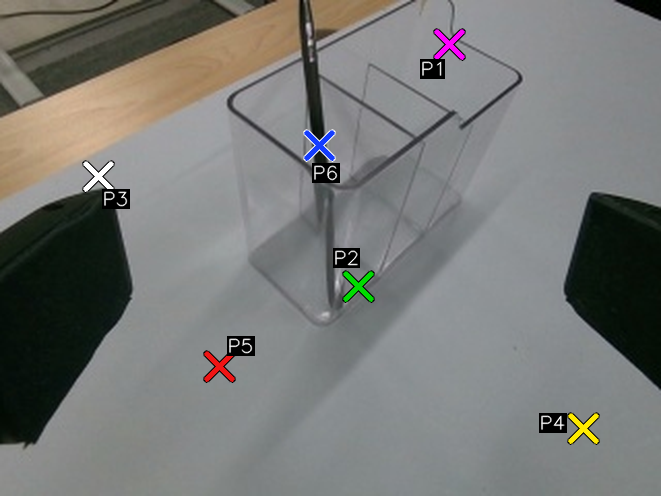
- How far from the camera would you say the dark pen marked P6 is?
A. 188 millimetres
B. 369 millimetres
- A.
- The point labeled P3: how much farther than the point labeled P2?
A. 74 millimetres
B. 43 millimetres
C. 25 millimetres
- B.
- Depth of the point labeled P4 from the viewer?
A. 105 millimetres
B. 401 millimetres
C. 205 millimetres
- C.
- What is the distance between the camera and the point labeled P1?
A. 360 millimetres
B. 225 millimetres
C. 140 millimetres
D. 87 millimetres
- B.
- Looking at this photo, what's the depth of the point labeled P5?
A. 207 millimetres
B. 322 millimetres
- A.
